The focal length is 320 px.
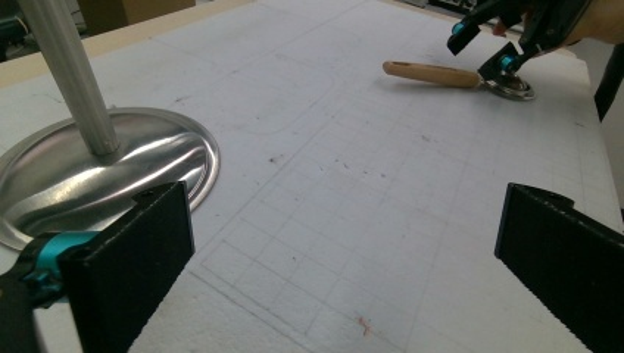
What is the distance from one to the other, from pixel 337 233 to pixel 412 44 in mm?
367

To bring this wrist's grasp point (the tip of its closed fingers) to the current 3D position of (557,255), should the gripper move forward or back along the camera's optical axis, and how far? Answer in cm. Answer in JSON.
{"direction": "back", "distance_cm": 3.8}

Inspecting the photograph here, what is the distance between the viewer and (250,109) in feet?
0.984

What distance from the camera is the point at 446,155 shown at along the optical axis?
0.287m

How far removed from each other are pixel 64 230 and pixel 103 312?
167 millimetres

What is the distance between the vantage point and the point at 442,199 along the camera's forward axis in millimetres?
246

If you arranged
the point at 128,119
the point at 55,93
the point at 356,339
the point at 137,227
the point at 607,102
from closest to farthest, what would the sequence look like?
the point at 137,227
the point at 356,339
the point at 128,119
the point at 55,93
the point at 607,102

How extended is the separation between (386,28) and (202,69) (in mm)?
306

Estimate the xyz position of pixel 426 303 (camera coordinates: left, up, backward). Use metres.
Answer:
(-0.066, -0.074, -0.184)

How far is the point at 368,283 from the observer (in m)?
0.189

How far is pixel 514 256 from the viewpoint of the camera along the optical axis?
9.0 centimetres

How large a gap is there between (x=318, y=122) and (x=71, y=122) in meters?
0.197

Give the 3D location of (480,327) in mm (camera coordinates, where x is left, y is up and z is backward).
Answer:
(-94, -85, -178)

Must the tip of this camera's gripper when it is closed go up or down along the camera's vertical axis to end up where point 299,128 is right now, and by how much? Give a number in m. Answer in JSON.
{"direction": "up", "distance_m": 0.050}

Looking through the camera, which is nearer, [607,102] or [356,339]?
[356,339]

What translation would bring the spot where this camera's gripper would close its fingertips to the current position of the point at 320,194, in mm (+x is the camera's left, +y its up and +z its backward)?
(4, -6, -120)

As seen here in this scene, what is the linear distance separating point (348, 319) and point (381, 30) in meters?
0.452

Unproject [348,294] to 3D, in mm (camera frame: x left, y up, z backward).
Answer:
(-20, -68, -182)

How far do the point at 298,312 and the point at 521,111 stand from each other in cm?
34.5

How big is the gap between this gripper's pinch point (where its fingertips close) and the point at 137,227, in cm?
6.6

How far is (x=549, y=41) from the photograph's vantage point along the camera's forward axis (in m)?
0.330

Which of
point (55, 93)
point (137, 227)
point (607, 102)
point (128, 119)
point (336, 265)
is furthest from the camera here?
point (607, 102)

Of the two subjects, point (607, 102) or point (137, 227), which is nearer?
point (137, 227)

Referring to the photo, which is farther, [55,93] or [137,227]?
[55,93]

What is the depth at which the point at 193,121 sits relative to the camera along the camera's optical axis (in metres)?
0.274

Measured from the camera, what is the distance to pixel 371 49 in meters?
0.437

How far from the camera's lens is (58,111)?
0.266 m
